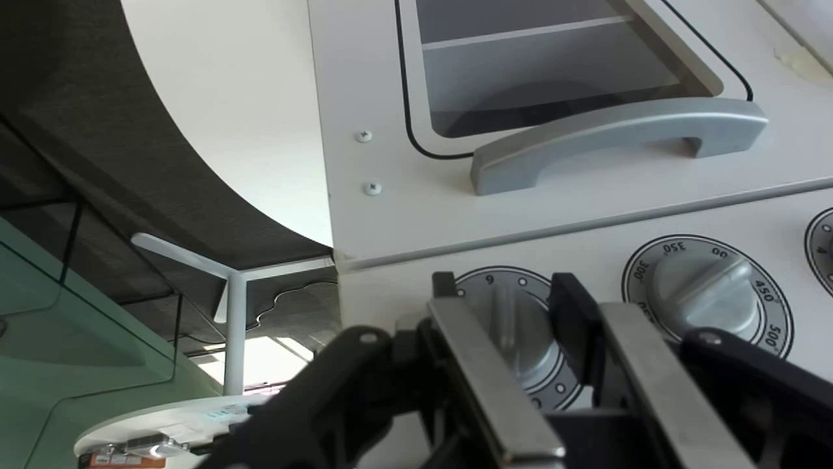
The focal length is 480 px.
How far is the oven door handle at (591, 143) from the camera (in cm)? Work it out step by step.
True size ≈ 12.4 cm
Opposite edges: (471, 164), (764, 113)
Apparent size = √((764 − 471)² + (164 − 113)²) = 297 px
Depth = focal length × true size ÷ apparent size = 480 × 12.4 ÷ 297 = 20.0 cm
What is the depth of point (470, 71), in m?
0.279
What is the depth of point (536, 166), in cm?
19.6
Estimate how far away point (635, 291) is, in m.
0.180
